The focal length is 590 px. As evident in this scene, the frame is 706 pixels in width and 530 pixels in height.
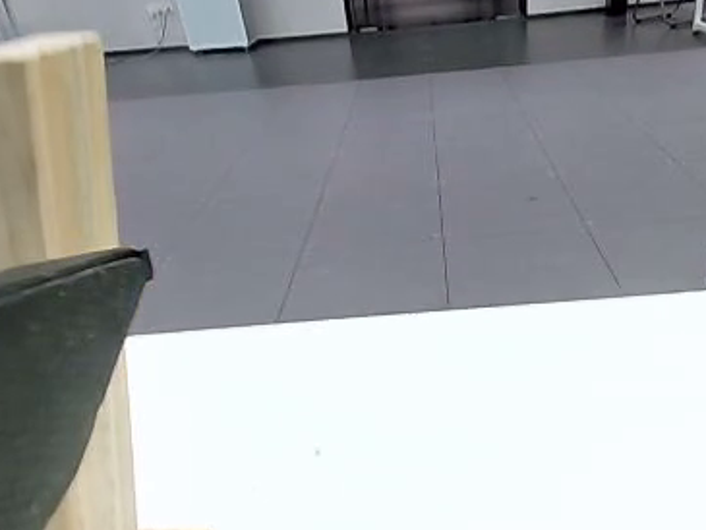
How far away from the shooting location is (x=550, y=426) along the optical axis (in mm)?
311

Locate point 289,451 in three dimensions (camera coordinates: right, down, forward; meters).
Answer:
(-0.033, 0.100, 0.332)

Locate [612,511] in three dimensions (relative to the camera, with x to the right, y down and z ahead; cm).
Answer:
(11.9, 11.3, 26.3)

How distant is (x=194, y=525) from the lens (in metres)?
0.303

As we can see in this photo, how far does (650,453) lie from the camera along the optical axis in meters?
0.284

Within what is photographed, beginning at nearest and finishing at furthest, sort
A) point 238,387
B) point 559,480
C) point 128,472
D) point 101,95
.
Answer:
point 101,95
point 128,472
point 559,480
point 238,387

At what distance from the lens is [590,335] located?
365 millimetres

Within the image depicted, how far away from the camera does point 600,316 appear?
380 mm

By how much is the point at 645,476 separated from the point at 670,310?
0.139 metres

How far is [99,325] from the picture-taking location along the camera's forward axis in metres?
0.088

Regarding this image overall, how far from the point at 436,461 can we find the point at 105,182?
0.695ft

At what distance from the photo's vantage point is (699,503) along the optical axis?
0.845 feet

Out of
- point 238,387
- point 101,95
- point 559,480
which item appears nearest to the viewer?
point 101,95

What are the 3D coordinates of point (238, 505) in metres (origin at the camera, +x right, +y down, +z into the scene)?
(-0.054, 0.118, 0.308)

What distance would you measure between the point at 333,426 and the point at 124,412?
15.1cm

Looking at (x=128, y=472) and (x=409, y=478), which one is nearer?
(x=128, y=472)

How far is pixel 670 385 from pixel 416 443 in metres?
0.147

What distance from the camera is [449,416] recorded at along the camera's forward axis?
0.330 m

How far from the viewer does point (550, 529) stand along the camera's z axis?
0.264m

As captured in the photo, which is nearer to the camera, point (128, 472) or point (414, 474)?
point (128, 472)

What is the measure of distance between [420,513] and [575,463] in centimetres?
8.1

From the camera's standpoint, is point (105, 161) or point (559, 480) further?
point (559, 480)

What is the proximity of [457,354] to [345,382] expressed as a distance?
7.2 cm
